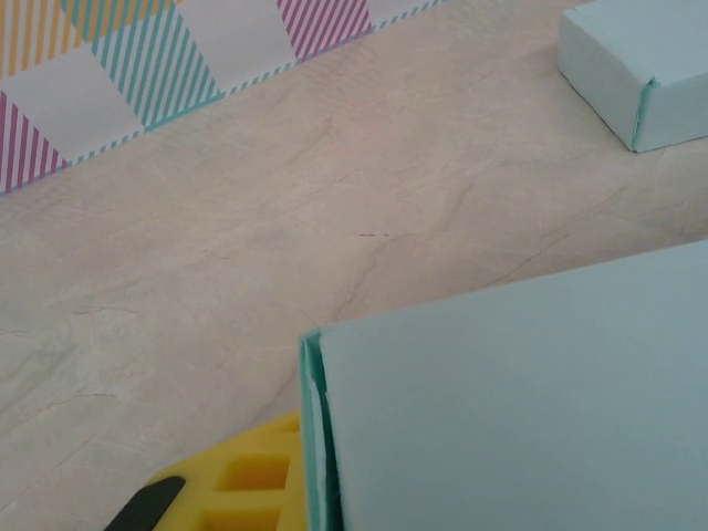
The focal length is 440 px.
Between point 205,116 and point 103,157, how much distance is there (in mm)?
104

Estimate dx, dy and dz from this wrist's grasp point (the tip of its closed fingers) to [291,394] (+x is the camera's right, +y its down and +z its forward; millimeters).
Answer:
(-27, 24, 108)

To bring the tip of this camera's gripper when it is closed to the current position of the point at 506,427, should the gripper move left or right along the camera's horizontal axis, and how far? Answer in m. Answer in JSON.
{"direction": "right", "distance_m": 0.020}

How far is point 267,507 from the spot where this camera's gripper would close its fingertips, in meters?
0.04

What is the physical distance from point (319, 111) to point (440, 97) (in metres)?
0.10

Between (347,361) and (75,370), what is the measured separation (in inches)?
9.35

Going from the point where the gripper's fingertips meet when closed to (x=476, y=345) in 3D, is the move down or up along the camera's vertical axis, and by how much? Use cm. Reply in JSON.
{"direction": "up", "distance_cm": 2.3}

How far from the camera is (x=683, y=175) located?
0.725 feet

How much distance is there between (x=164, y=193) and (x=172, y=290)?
0.360 ft

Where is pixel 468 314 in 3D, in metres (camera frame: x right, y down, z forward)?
(0.020, 0.008, 0.074)

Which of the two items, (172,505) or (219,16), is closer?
(172,505)

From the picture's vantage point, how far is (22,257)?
13.24 inches

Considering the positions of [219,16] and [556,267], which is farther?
[219,16]

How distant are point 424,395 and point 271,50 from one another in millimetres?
458

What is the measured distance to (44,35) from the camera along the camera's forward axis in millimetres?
373

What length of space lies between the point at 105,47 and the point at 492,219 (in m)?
0.38

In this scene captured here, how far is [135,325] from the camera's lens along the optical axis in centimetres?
25.6

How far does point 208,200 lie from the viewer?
317mm

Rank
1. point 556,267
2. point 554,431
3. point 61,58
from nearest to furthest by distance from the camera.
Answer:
point 554,431, point 556,267, point 61,58

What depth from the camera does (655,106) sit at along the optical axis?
0.22 meters

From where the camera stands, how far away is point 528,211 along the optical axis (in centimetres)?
23.2

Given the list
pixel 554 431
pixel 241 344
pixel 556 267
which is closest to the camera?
pixel 554 431

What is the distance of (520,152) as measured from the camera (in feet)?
0.86

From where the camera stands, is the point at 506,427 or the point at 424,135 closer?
the point at 506,427

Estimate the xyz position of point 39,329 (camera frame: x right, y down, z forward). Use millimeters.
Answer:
(-199, 40, 277)

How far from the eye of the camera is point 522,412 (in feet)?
0.19

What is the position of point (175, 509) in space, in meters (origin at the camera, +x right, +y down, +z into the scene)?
(-0.023, 0.032, 0.056)
